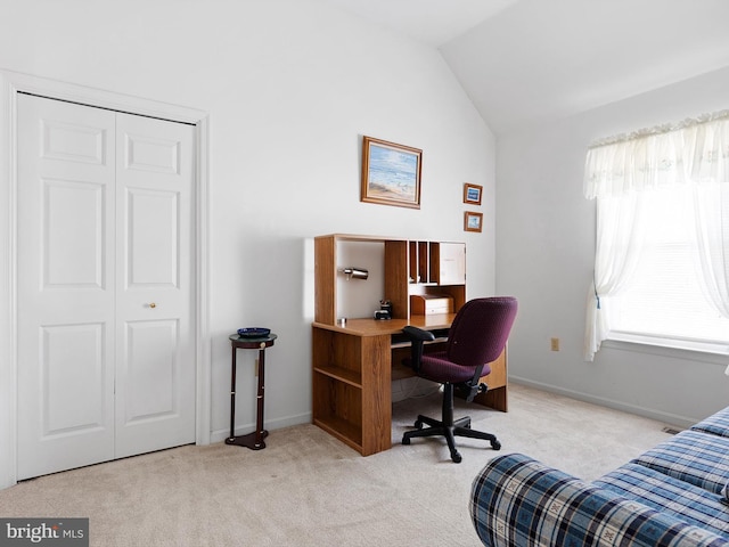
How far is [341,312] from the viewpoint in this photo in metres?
3.41

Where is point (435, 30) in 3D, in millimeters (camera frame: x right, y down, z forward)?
(622, -2126, 3703)

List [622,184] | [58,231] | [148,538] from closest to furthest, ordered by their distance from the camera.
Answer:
[148,538] < [58,231] < [622,184]

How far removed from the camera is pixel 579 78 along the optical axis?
354 cm

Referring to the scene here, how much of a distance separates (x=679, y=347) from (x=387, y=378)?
2.26m

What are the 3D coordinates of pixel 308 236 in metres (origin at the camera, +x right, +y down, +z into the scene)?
(-0.42, -0.28, 3.19)

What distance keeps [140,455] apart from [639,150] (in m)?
4.11

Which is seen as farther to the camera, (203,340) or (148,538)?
(203,340)

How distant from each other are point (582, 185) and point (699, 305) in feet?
4.29

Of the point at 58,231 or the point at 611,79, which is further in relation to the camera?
the point at 611,79

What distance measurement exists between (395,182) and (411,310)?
1.12 metres

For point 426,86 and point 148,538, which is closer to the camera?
point 148,538

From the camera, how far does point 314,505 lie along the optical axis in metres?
2.03

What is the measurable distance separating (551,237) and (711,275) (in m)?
1.28

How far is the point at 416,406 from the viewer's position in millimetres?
3578

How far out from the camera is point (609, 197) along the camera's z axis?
3512mm

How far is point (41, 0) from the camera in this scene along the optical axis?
2260mm

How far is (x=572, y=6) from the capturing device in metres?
3.13

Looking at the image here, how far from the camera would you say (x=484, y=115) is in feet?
14.5

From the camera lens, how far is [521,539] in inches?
40.3

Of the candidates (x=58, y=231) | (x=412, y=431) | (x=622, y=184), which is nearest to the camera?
(x=58, y=231)

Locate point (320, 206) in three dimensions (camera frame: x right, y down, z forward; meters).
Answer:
(-0.34, -0.51, 3.27)

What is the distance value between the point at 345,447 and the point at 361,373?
1.67ft
